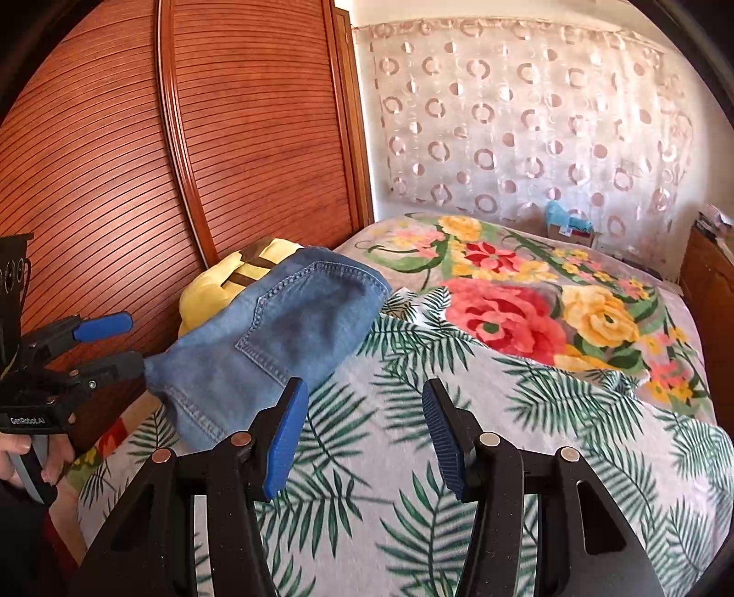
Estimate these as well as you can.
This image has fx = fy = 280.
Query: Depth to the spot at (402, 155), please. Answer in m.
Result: The depth is 1.74m.
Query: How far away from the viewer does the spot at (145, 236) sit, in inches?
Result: Roughly 20in from the viewpoint.
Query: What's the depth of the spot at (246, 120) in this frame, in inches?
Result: 24in from the camera.
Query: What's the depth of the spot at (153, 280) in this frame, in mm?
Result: Roughly 543mm from the viewpoint.
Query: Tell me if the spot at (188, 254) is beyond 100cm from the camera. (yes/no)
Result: No.
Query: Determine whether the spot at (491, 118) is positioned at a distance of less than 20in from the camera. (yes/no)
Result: No.
